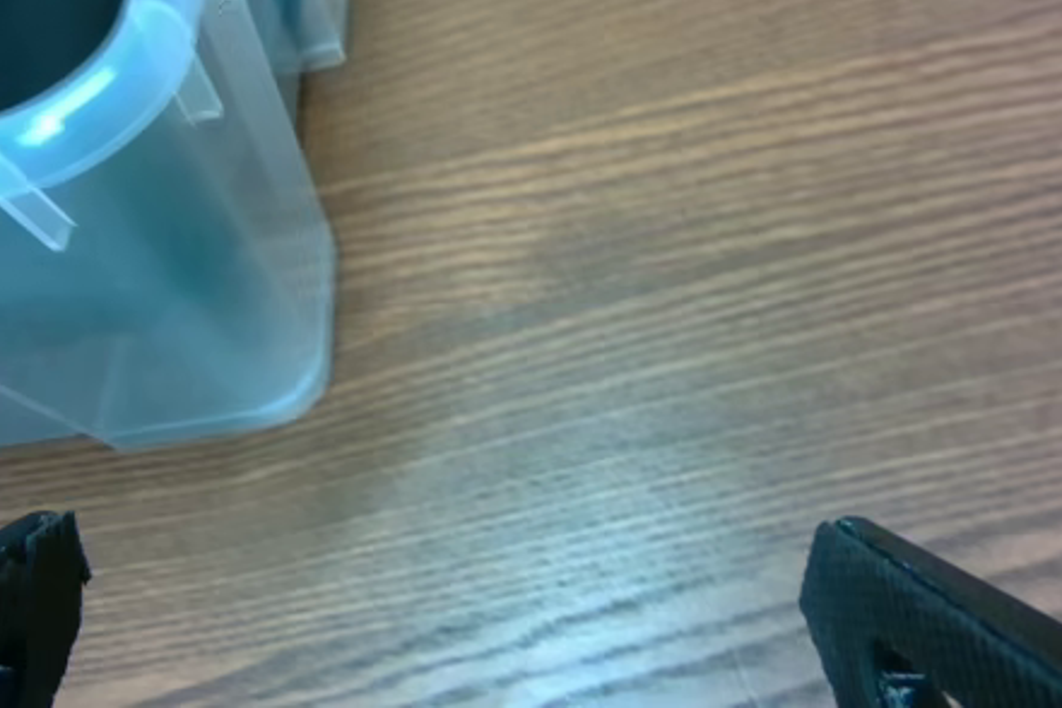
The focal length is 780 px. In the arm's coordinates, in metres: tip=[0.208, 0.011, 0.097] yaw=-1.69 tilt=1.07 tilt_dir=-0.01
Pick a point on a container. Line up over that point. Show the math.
Container: pixel (34, 273)
Going straight down, the gripper lands at: (540, 690)
Offset right in the image ~ -0.088 m
Offset up in the image ~ 0.066 m
Image right, in the arm's axes = (cos(yaw), sin(yaw)) = (cos(-1.69), sin(-1.69)) = (-0.119, -0.993)
Image up, in the arm's axes = (-sin(yaw), cos(yaw)) = (0.993, -0.119)
Move = offset right * image right + offset up * image up = -0.088 * (-0.119, -0.993) + 0.066 * (0.993, -0.119) = (0.076, 0.080) m
Target = tip + move = (0.208, 0.011) + (0.076, 0.080) = (0.284, 0.091) m
Distance to move = sqrt(0.076**2 + 0.080**2) = 0.110 m
Lined up to begin with (within 0.02 m)? 0.110 >= 0.02, so no
